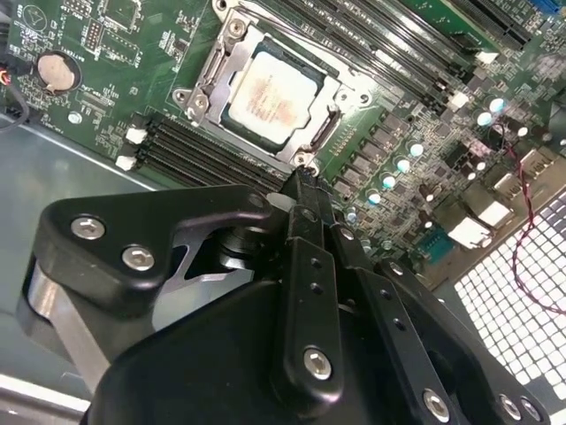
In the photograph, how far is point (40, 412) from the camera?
0.119 m

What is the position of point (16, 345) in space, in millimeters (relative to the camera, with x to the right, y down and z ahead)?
(-95, 48, 124)

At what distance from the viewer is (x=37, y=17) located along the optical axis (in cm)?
18.8

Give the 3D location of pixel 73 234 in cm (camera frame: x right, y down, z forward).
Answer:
(-4.0, 0.5, 6.7)

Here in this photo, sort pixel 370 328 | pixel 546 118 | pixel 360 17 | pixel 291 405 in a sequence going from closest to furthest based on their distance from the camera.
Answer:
pixel 291 405 → pixel 370 328 → pixel 360 17 → pixel 546 118

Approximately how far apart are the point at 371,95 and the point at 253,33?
0.076 meters

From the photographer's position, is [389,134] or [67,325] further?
[389,134]

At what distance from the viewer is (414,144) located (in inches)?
8.41

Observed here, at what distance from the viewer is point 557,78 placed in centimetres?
19.8

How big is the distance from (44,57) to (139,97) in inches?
2.06

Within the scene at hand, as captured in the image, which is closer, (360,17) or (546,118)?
(360,17)

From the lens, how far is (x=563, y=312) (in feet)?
0.547

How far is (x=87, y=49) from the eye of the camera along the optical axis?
0.196 metres

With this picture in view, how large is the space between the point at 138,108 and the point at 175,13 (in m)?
0.060

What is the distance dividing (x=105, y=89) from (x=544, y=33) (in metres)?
0.248

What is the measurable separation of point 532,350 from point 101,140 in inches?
10.72

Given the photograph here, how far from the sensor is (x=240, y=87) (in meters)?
0.198

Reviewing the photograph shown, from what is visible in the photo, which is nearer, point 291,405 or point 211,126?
point 291,405

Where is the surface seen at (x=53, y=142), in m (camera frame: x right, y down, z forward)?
(-0.144, -0.043, 0.219)

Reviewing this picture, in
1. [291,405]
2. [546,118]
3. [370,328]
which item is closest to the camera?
[291,405]

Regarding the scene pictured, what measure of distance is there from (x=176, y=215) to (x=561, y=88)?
0.759 feet

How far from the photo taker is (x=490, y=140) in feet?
0.691

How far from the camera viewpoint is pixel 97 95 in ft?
0.689
